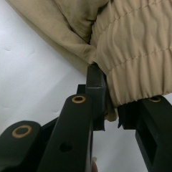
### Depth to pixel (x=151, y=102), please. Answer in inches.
2.9 in.

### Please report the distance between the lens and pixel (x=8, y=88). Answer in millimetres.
118 mm.

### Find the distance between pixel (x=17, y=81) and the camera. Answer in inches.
4.6 in.

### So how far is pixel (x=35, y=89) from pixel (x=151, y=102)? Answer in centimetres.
8.2 cm.

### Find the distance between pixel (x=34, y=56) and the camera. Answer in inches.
4.5 in.

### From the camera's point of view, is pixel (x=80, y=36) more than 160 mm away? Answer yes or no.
No.

